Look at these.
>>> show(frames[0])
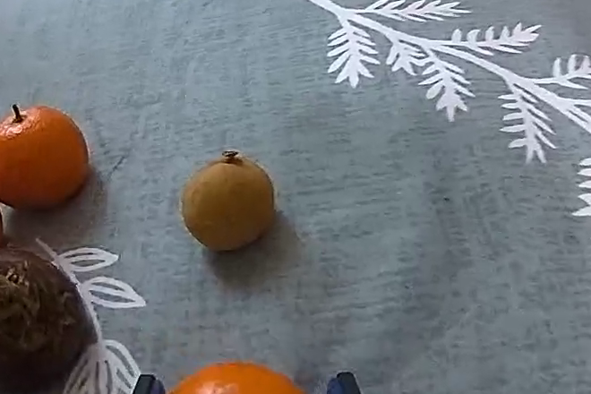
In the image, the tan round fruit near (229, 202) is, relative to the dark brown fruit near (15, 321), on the right.
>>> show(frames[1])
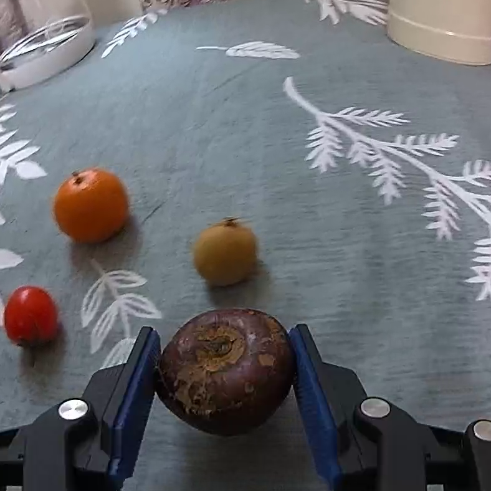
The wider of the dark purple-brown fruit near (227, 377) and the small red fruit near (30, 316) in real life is the dark purple-brown fruit.
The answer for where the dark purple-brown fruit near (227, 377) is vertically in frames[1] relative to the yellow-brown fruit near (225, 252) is down.
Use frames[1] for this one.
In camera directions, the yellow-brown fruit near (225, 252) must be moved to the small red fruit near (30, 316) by 0.085 metres left, 0.028 metres down and 0.005 metres back.
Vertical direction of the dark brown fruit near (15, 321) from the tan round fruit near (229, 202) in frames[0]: down
